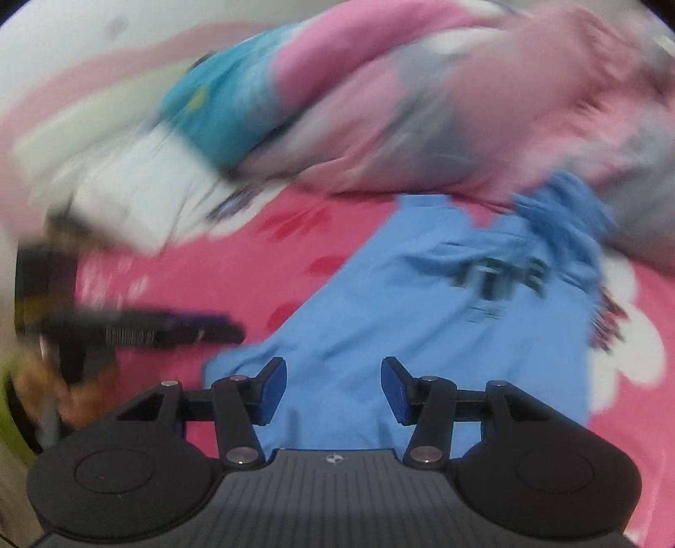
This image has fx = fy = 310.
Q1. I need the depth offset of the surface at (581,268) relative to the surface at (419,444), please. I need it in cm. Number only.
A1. 18.2

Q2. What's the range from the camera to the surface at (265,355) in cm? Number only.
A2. 28.4

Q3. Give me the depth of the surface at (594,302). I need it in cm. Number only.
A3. 24.0

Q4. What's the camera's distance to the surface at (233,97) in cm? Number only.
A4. 44.4

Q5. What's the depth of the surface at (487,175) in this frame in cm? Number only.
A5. 35.9

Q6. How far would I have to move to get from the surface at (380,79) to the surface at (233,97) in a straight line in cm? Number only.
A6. 25.1

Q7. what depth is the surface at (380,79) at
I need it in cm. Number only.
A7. 36.9

